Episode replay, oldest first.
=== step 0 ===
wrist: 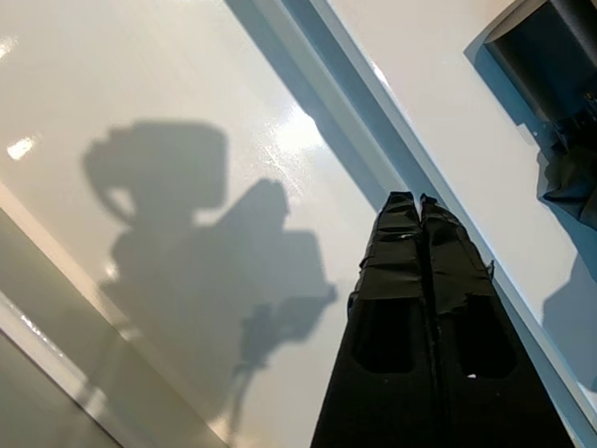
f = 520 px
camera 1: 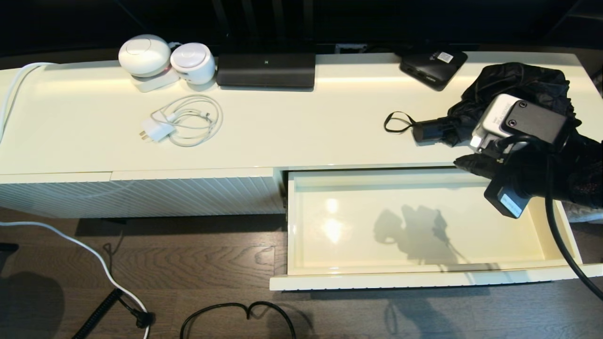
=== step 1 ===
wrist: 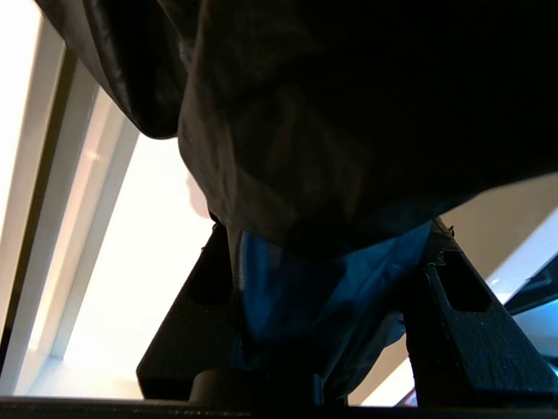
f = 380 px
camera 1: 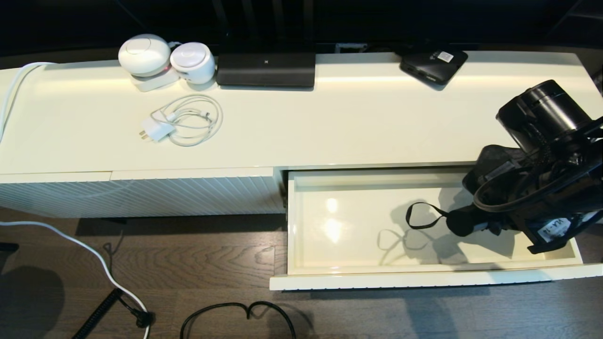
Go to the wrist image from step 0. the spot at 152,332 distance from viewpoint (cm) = 32
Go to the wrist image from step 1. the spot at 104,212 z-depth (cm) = 29
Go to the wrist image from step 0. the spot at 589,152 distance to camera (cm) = 20
